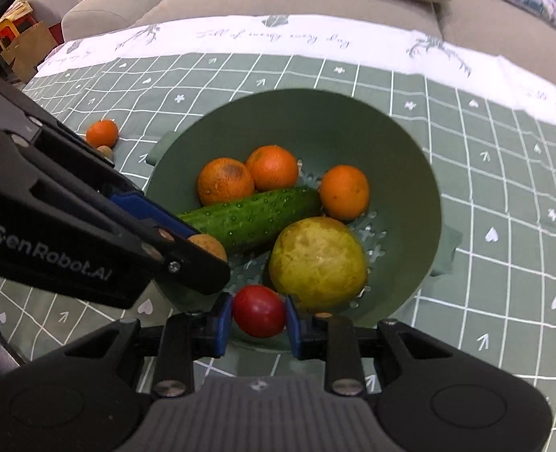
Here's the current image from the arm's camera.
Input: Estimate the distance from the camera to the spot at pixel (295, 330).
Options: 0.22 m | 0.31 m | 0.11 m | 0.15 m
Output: 0.11 m
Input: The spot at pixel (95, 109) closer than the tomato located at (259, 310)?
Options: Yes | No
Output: No
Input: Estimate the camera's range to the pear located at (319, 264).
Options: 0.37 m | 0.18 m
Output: 0.18 m
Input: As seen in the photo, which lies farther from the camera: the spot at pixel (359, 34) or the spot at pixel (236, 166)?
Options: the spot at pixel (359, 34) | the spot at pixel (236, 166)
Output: the spot at pixel (359, 34)
